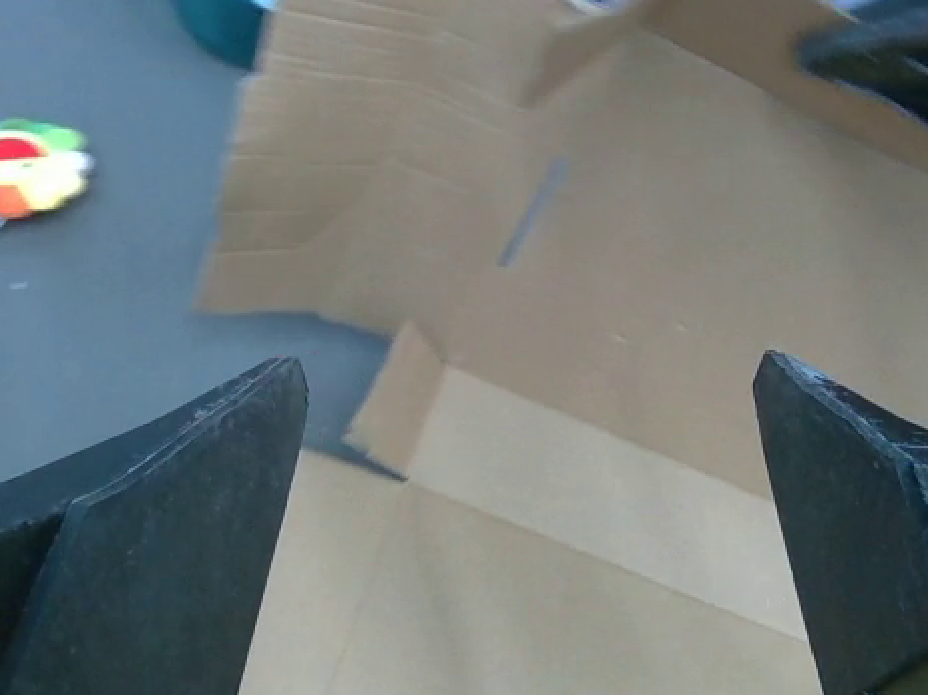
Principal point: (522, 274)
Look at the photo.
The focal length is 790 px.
From the gripper's fingertips, what is the position of the flower toy, in inches? Axes: x right, y down, z forward.
[-9.5, -2.6, 8.4]
